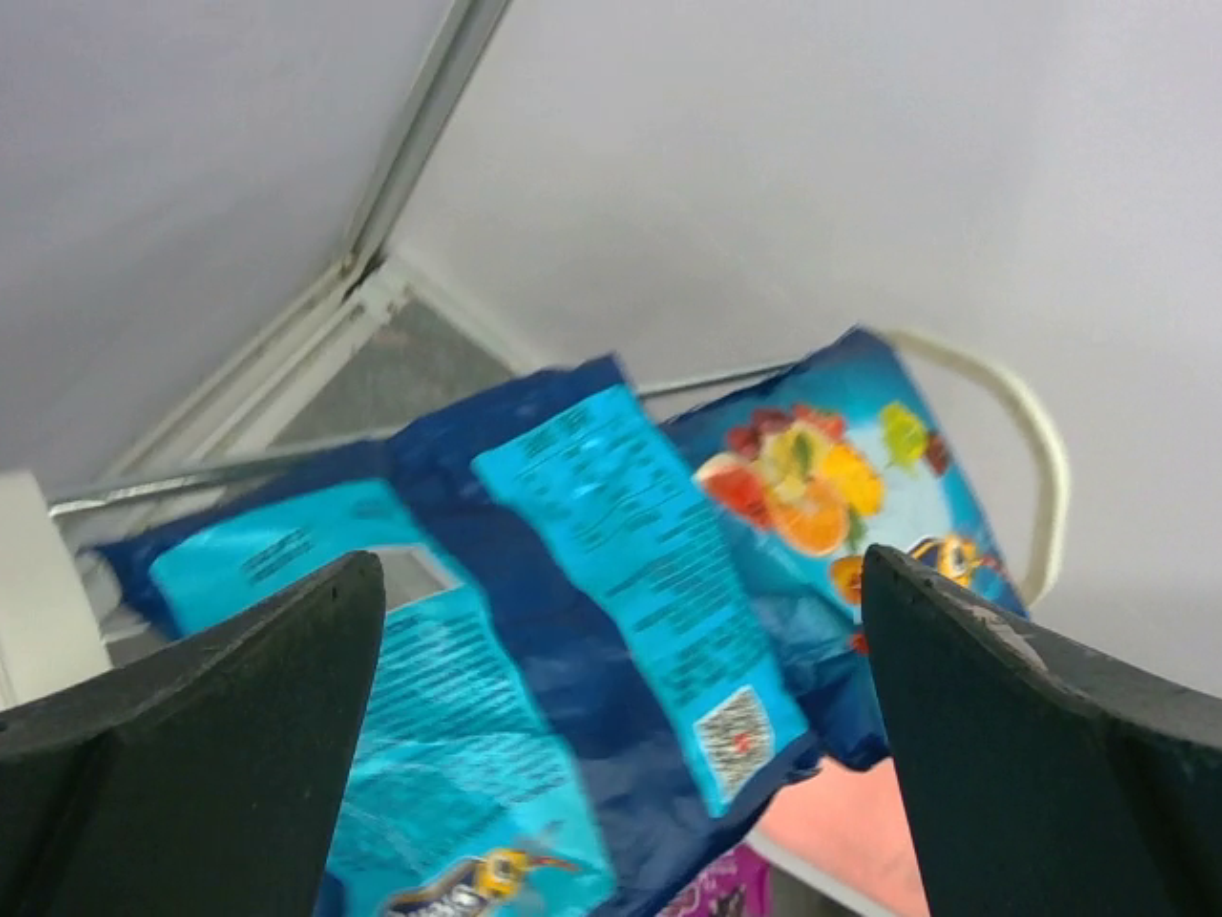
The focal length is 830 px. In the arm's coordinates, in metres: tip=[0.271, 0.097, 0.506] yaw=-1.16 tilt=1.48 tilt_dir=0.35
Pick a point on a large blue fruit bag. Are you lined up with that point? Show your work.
Large blue fruit bag: at (585, 740)
Where the gripper would land if it went straight down: (421, 713)
Offset right in the image ≈ 0.050 m
Offset up in the image ≈ -0.001 m
Image right, in the arm's axes = (cos(yaw), sin(yaw)) = (cos(-1.16), sin(-1.16)) = (0.399, -0.917)
Image up, in the arm's axes = (-sin(yaw), cos(yaw)) = (0.917, 0.399)
Move = offset right * image right + offset up * image up = 0.050 * (0.399, -0.917) + (-0.001) * (0.917, 0.399) = (0.019, -0.046) m
New position = tip + move = (0.271, 0.097) + (0.019, -0.046) = (0.290, 0.051) m
Length of the move = sqrt(0.019^2 + (-0.046)^2) = 0.050 m
Lined up (within 0.02 m)? 0.050 >= 0.02, so no
